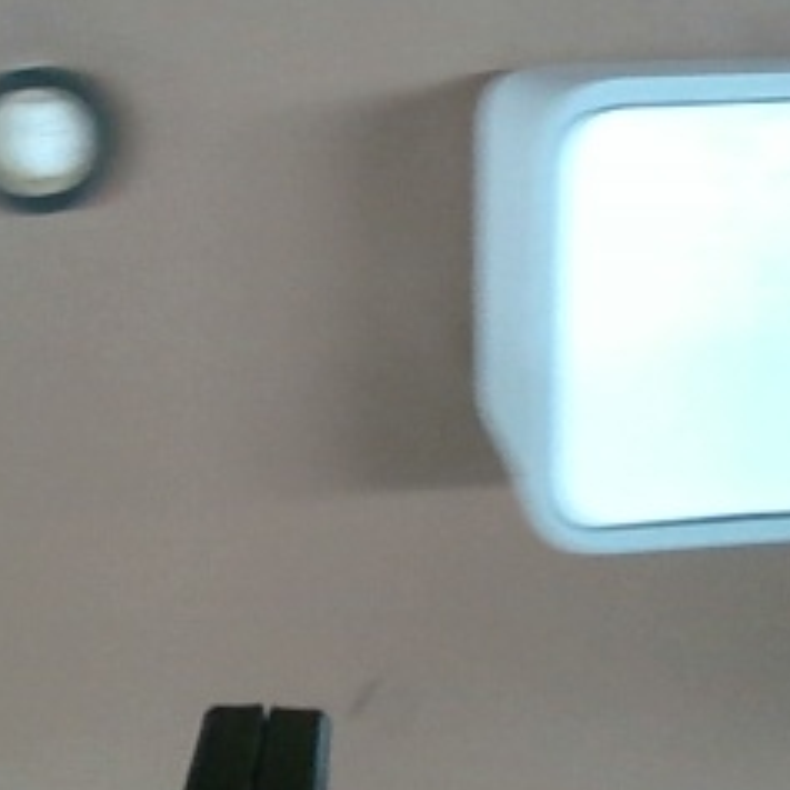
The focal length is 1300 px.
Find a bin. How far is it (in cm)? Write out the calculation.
Position in the image: (755, 308)
Edges: (750, 71), (750, 541)
Apparent size = 541 - 71 = 470 px
True size: about 14.4 cm
Distance = focal length * true size / apparent size = 1300 * 14.4 / 470 = 39.8 cm
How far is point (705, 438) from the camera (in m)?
0.393
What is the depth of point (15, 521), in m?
0.513
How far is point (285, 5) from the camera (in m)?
0.466
